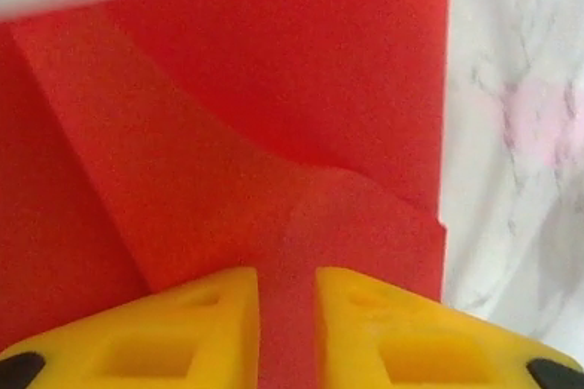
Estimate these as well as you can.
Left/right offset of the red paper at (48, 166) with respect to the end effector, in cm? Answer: Left 2.6 cm
